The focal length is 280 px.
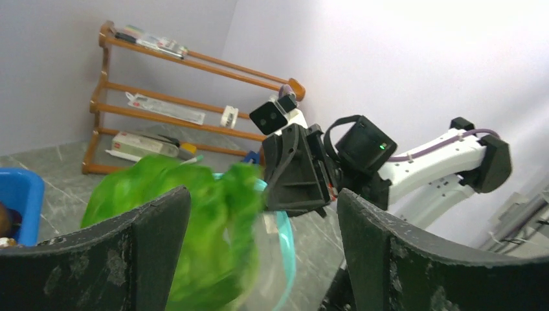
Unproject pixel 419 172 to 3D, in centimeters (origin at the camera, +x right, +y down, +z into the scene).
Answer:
(22.5, 2.3, 42.8)

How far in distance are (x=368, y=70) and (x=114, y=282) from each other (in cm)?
81.9

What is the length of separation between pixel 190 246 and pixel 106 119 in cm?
69.0

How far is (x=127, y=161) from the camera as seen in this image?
690 millimetres

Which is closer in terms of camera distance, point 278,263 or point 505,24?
point 278,263

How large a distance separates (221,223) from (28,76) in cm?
61.7

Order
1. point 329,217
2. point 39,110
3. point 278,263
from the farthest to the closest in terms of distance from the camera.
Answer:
point 329,217 → point 39,110 → point 278,263

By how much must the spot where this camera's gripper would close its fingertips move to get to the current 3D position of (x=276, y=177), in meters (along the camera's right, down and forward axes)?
(0.009, 0.002, 0.123)

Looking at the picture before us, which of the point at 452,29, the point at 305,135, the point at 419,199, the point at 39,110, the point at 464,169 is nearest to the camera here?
the point at 305,135

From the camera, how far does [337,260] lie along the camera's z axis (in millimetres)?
704

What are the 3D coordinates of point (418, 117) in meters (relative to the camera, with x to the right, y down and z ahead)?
(0.392, -0.107, 0.753)

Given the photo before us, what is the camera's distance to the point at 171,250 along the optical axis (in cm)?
11.9

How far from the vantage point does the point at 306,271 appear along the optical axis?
63.6 centimetres

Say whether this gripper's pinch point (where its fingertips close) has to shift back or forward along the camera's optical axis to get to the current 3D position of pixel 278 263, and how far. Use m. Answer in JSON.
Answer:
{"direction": "forward", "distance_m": 0.098}

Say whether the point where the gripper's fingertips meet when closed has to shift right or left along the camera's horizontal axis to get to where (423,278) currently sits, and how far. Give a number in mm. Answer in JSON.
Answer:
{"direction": "right", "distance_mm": 39}

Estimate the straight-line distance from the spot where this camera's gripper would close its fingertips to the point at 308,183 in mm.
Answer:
156

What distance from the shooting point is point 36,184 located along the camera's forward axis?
411mm

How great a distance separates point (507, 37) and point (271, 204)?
720 millimetres

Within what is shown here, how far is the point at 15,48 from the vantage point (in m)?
0.516

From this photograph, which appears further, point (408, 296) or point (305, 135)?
point (305, 135)

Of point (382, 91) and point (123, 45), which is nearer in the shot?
point (123, 45)

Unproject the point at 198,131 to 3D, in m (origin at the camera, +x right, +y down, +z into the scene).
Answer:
(-0.261, -0.088, 0.967)

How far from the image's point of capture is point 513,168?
68.0cm

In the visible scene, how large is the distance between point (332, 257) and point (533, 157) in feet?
1.762

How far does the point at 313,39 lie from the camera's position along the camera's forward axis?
2.727ft

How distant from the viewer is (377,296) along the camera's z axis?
0.088 metres

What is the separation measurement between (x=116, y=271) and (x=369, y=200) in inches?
14.74
